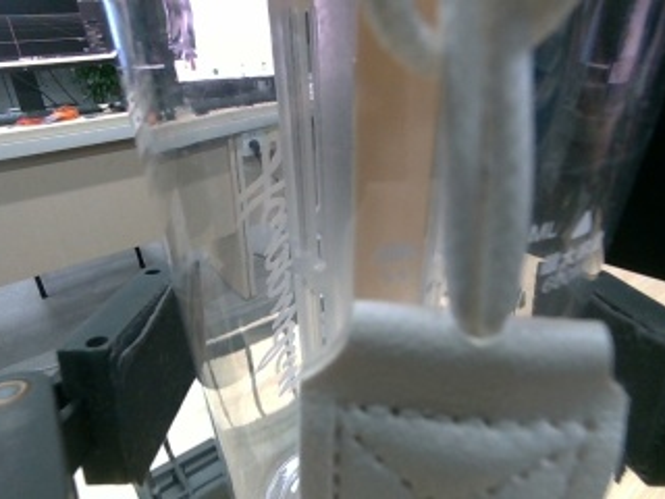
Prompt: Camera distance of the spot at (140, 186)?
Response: The depth is 1.41 m.

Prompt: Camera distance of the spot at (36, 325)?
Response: The depth is 1.69 m.

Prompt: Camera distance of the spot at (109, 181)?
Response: The depth is 1.35 m.

